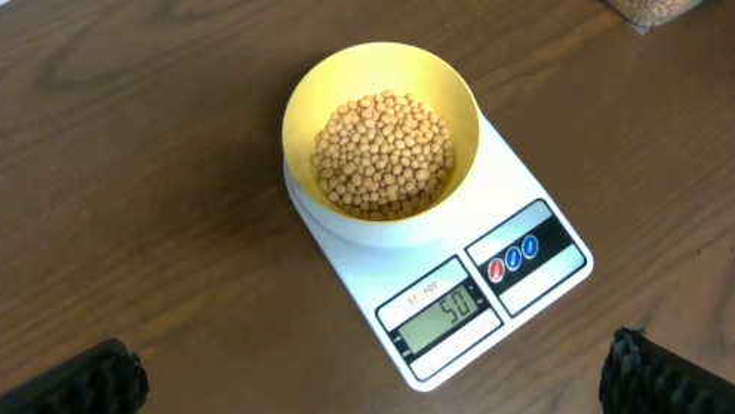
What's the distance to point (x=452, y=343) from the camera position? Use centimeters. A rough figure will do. Around 31 centimeters.
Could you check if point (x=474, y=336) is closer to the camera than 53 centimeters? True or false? true
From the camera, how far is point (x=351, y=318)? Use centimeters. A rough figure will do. Its depth is about 34 centimeters.
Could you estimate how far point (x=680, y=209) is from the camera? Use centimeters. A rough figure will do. Looks like 35 centimeters.
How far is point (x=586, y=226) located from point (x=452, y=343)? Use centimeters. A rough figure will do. That's roughly 13 centimeters.
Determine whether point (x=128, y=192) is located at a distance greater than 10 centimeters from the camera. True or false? true
